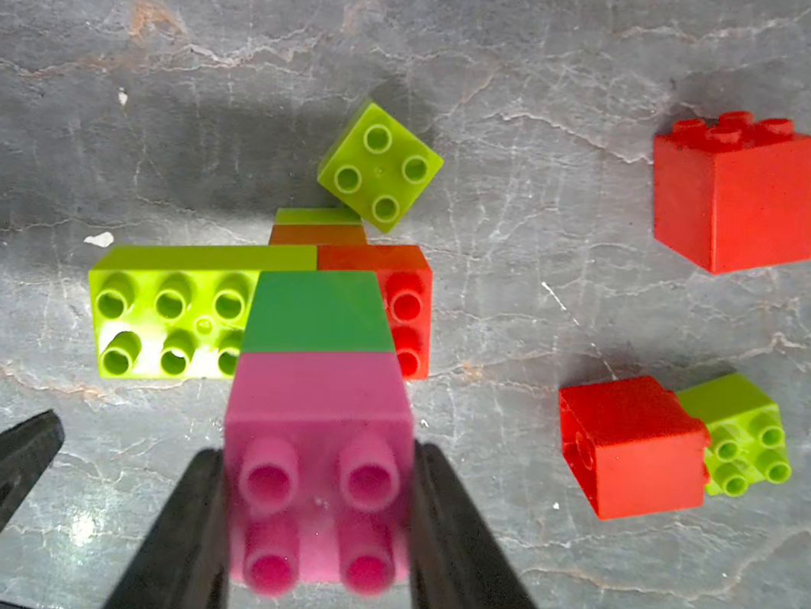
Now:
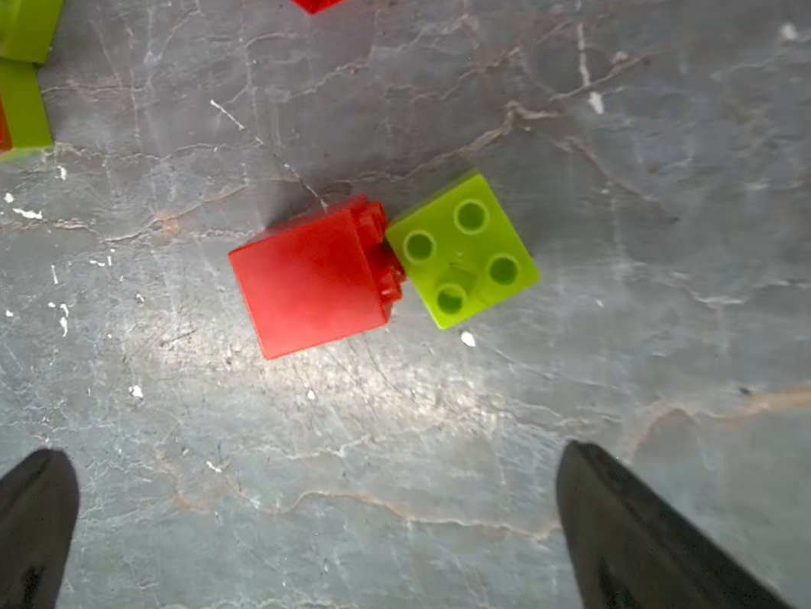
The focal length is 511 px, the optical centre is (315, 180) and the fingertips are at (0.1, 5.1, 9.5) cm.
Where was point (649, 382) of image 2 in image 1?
[795, 515]
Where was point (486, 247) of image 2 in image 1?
[771, 456]
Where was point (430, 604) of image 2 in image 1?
out of view
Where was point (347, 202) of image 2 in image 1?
[637, 380]
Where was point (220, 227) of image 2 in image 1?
[518, 380]
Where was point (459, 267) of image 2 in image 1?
[749, 467]
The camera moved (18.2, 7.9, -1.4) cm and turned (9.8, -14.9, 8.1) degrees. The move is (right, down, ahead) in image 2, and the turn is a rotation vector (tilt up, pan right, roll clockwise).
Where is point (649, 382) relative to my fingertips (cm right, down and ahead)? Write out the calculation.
In image 1: (795, 515)
Lens distortion: small
With the camera's turn undone = (795, 515) rotated by (-9.8, 14.9, -8.1) degrees = (1370, 722)
Shift in x = 1370 - 649 = 721 px
Pixels from centre = 1370 - 315 = 1055 px
Depth = (focal length × move right - pixels from centre × move ahead) / shift = (511 × 18.2 - 1055 × (-1.4)) / 721 = (9300.2 - (-1477)) / 721 = 10777.2 / 721 = 14.9 cm
Right of the camera ≈ 9.7 cm
Down from the camera ≈ 5.5 cm
Offset = (right, down, depth) - fingertips = (9.7, 5.5, 14.9) - (0.1, 5.1, 9.5) = (9.6, 0.4, 5.4) cm
Between the fingers? no
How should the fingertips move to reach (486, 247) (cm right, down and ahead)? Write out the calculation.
In image 1: (771, 456)
Lens distortion: small
With the camera's turn undone = (771, 456) rotated by (-9.8, 14.9, -8.1) degrees = (1268, 609)
Shift in x = 1268 - 486 = 782 px
Pixels from centre = 1268 - 315 = 953 px
Depth = (focal length × move right - pixels from centre × move ahead) / shift = (511 × 18.2 - 953 × (-1.4)) / 782 = (9300.2 - (-1334.2)) / 782 = 10634.4 / 782 = 13.6 cm
Right of the camera ≈ 4.6 cm
Down from the camera ≈ 1.6 cm
Offset = (right, down, depth) - fingertips = (4.6, 1.6, 13.6) - (0.1, 5.1, 9.5) = (4.5, -3.5, 4.1) cm
Between the fingers? no
